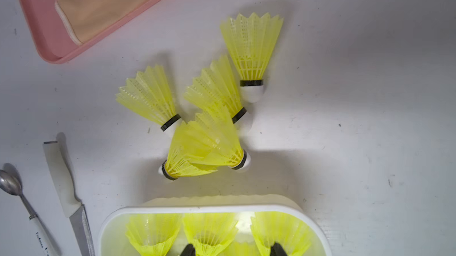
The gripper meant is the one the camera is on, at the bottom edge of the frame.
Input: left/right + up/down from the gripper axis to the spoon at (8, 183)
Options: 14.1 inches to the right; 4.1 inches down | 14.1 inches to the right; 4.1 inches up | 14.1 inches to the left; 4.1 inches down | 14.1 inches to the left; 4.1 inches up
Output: 14.1 inches to the left; 4.1 inches down
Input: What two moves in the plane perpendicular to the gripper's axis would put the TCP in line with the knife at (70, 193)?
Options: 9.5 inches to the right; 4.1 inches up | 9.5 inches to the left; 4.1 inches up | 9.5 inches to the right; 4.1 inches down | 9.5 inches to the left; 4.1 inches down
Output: 9.5 inches to the left; 4.1 inches down
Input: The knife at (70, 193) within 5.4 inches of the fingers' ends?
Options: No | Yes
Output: No
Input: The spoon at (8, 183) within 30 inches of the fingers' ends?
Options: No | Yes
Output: Yes
